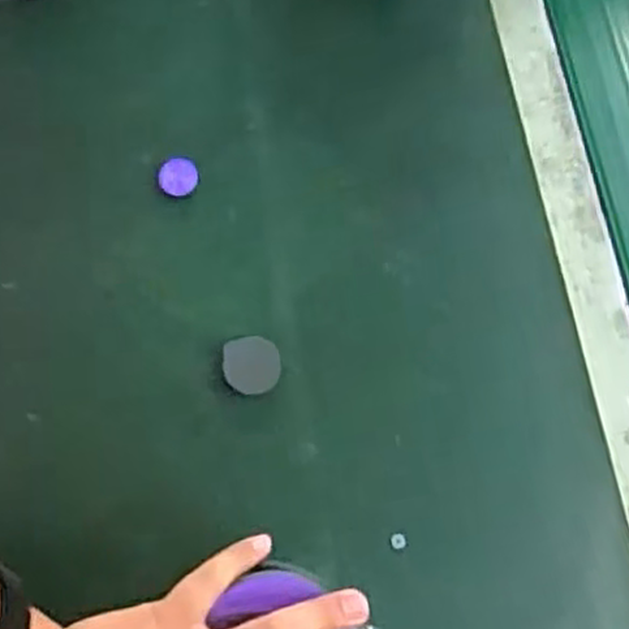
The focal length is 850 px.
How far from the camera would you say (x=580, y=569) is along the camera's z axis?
1.840 feet

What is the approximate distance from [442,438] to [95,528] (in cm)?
22.4

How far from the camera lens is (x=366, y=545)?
54.7 cm

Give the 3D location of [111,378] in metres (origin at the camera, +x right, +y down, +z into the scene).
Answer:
(-0.131, 0.041, 0.549)

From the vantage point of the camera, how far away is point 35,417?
0.542 meters

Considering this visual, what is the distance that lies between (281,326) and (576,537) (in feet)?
0.740

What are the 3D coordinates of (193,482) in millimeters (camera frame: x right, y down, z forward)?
(-77, 105, 546)

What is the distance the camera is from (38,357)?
54.7 cm

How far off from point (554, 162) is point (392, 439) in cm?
22.3

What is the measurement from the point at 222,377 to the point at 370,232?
139 millimetres

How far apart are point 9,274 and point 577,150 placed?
39.9 centimetres

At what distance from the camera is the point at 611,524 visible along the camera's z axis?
56.8 centimetres

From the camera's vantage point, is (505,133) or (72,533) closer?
(72,533)

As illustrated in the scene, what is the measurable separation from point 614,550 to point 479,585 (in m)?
0.089

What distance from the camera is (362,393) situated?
0.560m

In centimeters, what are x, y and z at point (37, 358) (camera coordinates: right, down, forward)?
(-17.9, 2.8, 54.7)

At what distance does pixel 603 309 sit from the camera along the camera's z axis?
57.9 centimetres

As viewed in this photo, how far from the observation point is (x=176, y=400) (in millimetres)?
550

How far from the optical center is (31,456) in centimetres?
53.7
